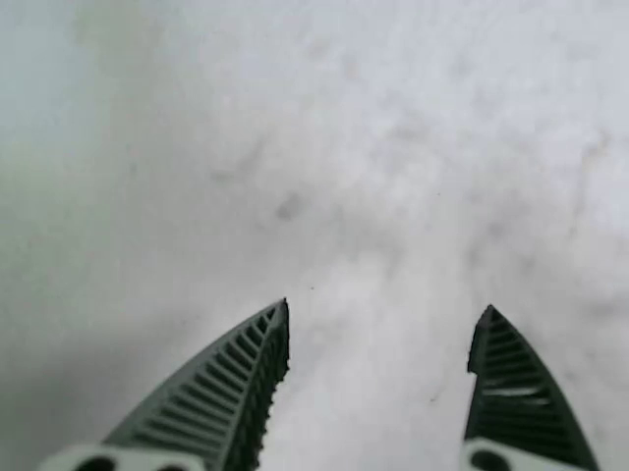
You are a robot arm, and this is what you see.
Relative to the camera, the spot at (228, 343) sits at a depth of 10.3 centimetres.
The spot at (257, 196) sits 14.8 centimetres from the camera.
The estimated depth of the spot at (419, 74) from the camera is 14.8 centimetres.
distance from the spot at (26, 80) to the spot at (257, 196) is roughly 8.8 centimetres
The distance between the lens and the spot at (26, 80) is 15.1 centimetres.
